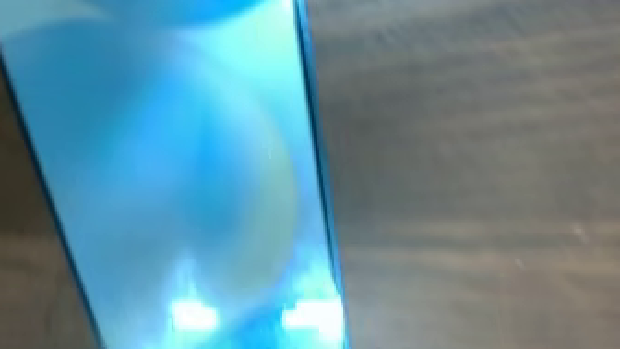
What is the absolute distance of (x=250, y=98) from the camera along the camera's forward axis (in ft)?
0.477

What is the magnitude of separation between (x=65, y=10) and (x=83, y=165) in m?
0.038

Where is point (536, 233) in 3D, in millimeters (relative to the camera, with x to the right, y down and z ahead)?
(66, 18, 182)

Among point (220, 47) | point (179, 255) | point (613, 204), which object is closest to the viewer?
point (220, 47)

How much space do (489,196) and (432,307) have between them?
40 millimetres

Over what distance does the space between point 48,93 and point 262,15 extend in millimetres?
55

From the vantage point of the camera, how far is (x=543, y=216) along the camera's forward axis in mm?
180

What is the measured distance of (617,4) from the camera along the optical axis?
0.158 m

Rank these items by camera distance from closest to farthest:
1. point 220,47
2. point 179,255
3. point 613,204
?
point 220,47 → point 179,255 → point 613,204

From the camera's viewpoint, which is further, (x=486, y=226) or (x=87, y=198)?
(x=486, y=226)

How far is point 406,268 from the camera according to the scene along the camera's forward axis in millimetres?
182

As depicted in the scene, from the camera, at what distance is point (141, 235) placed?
6.17 inches

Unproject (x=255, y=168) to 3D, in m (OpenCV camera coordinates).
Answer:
(-0.014, -0.001, 0.152)

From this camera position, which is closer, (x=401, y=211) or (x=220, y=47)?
(x=220, y=47)

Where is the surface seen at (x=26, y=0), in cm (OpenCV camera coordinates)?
(-6.4, -3.9, 13.3)

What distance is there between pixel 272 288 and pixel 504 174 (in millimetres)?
73

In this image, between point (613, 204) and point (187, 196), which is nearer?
point (187, 196)

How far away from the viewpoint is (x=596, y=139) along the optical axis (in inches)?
6.76

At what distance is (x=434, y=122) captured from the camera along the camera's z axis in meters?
0.165

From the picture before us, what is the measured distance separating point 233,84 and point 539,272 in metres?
0.111

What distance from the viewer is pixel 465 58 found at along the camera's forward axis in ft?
0.522

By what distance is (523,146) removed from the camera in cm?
17.0

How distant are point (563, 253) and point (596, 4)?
7.2cm
